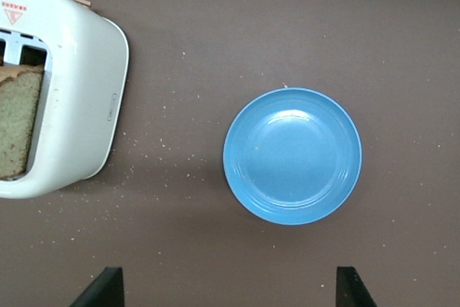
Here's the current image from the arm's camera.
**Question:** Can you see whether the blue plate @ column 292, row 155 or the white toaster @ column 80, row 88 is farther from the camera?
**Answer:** That's the blue plate.

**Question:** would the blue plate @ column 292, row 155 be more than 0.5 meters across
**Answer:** No

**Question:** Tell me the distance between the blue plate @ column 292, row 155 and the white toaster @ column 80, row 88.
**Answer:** Somewhere around 11.7 inches.

